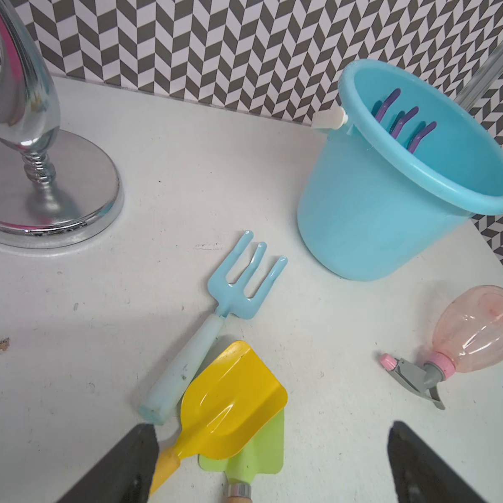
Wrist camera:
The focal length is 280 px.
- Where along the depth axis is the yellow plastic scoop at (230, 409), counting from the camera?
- Its depth is about 257 mm.
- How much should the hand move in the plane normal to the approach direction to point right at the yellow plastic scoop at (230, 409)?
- Go 20 mm to the left and 138 mm down.
